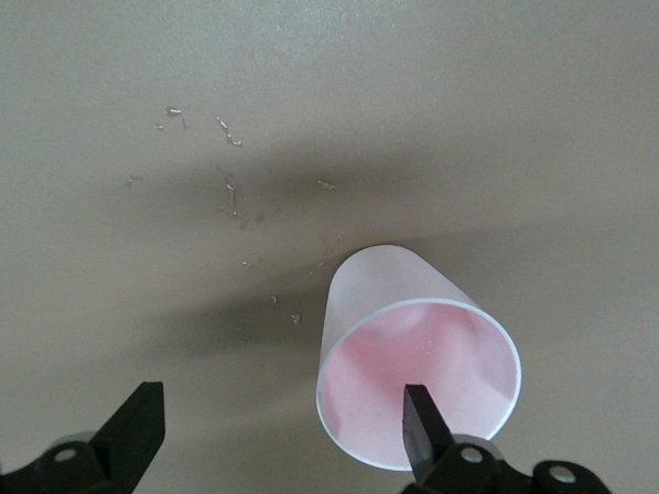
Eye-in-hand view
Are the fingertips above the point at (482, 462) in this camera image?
Yes.

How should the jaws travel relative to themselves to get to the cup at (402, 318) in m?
0.060 m to the right, 0.010 m up and 0.072 m forward to reach the cup at (402, 318).

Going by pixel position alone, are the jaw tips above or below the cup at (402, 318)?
The jaw tips appear below the cup at (402, 318) in the 2D image.

